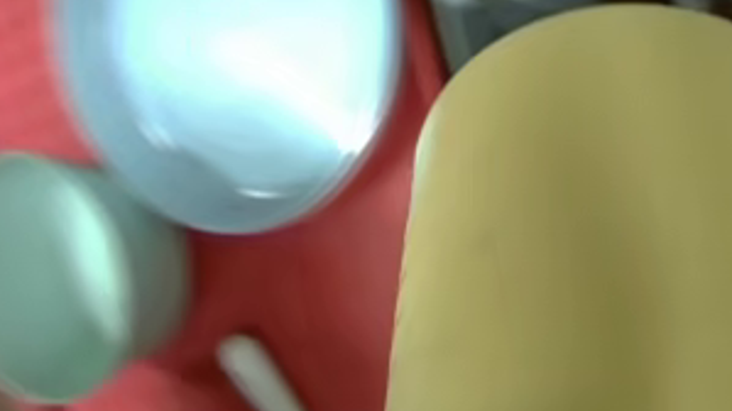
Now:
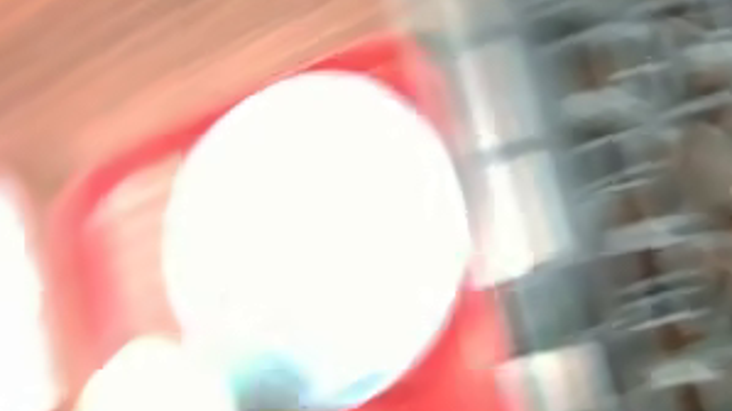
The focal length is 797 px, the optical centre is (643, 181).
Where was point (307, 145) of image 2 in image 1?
out of view
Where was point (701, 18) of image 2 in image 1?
out of view
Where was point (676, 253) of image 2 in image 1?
hidden
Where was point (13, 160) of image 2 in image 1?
out of view
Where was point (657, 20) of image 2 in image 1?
out of view
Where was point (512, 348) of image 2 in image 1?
hidden
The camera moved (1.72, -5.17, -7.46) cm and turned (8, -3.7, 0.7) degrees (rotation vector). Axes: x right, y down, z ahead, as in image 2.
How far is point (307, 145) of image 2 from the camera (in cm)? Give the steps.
Match in image 1: out of view, so can't triangulate
Depth ~ 45.6 cm
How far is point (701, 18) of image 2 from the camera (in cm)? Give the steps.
Match in image 1: out of view, so can't triangulate
Depth ~ 36.4 cm
